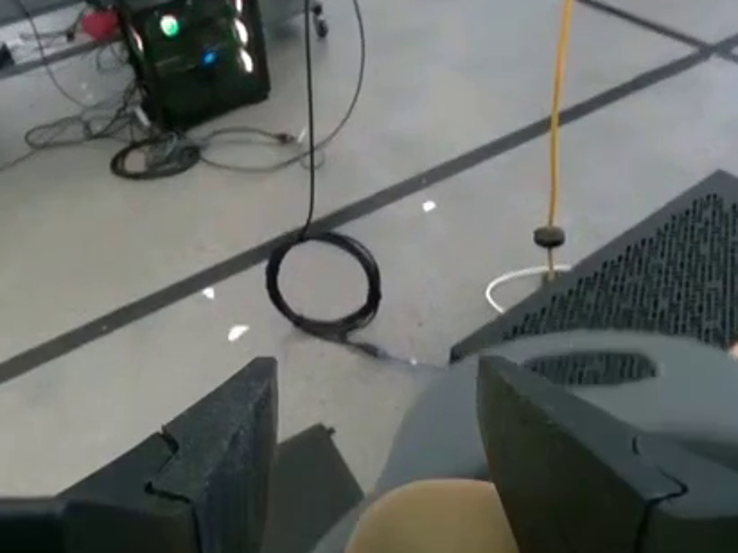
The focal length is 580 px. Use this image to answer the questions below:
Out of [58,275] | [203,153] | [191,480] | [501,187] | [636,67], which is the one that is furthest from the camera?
[636,67]

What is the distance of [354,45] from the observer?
262.9 cm

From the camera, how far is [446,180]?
6.348 feet

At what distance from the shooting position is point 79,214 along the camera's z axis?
1872 millimetres

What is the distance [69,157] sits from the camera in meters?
2.099

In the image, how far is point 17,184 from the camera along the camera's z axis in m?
1.993

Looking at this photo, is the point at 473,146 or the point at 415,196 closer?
the point at 415,196

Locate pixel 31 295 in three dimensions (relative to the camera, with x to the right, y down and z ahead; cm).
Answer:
(-99.1, 5.5, 162.3)

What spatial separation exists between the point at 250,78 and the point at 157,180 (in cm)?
60.1

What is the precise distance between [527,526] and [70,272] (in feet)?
6.057

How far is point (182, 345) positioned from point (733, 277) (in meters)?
1.199

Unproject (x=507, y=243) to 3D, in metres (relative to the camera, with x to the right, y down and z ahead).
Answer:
(0.396, -0.097, 1.724)

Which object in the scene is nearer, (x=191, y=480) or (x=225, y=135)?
(x=191, y=480)

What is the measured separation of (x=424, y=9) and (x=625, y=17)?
907 millimetres

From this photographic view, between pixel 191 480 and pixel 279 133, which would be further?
pixel 279 133

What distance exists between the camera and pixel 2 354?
1.473m

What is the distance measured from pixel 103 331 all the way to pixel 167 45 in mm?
1082

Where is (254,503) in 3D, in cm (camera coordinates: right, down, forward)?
(-1.7, 3.4, 8.5)

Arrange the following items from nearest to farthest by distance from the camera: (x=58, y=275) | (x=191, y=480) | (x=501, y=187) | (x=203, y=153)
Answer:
1. (x=191, y=480)
2. (x=58, y=275)
3. (x=501, y=187)
4. (x=203, y=153)

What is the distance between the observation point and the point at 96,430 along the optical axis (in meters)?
1.320

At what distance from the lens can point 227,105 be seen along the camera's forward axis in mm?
2282

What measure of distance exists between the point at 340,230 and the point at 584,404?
67.29 inches

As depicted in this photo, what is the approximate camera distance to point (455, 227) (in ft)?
5.820
